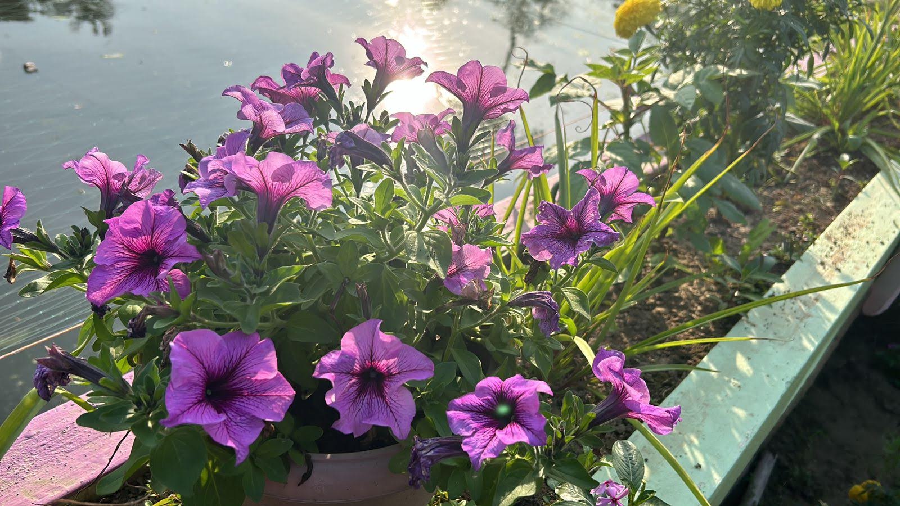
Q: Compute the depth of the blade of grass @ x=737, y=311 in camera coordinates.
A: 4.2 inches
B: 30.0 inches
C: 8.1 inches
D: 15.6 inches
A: B
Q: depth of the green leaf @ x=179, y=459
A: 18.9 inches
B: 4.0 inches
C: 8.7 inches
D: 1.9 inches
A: A
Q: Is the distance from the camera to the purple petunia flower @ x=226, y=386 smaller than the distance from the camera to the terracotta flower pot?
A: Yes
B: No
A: A
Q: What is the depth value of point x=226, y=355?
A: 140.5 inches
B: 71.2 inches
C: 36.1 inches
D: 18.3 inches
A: D
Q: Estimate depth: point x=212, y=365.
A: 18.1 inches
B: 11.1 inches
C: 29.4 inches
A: A
